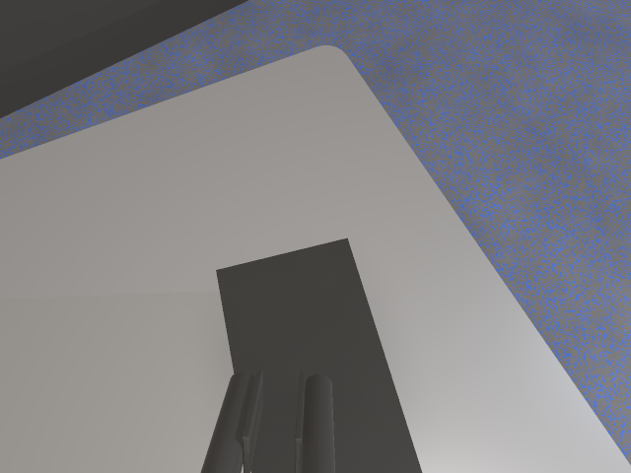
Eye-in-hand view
How far would I have to move to get from the block seen at (314, 336) to point (147, 119) in a straight line? I need it in m. No need to be exact.

About 0.22 m

How far does the camera sit from point (1, 393)? I need it in m. No need to be exact.

About 0.22 m

What's the camera's distance to the block seen at (314, 336)? I need it in m. No need to be exact.

About 0.15 m

Please report the distance between the lens and point (147, 119). I need it in m. No need to be exact.

About 0.29 m

